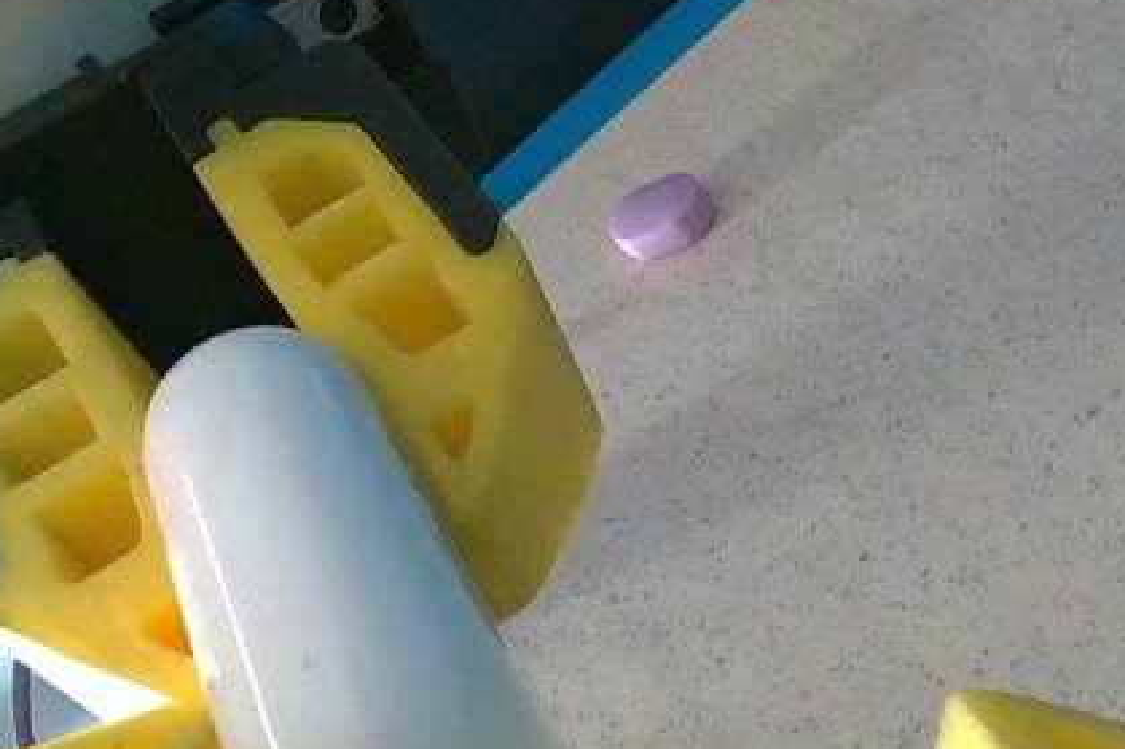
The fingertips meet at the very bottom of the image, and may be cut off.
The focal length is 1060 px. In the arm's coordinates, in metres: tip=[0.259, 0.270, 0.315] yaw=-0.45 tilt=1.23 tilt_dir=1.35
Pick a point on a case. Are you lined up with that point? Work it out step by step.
Case: pixel (353, 642)
Spot straight below the gripper: (599, 747)
Error right in the picture: about -0.001 m
Error up in the picture: about -0.002 m
Picture right, in the arm's axes = (cos(yaw), sin(yaw)) = (cos(-0.45), sin(-0.45)) = (0.900, -0.435)
Picture up, in the arm's axes = (-sin(yaw), cos(yaw)) = (0.435, 0.900)
Move = error right * picture right + error up * picture up = -0.001 * (0.900, -0.435) + (-0.002) * (0.435, 0.900) = (-0.002, -0.001) m
Target = tip + move = (0.259, 0.270) + (-0.002, -0.001) = (0.257, 0.269) m
Length of the move = sqrt((-0.002)^2 + (-0.001)^2) = 0.002 m
Lined up (within 0.02 m)? 0.002 < 0.02, so yes
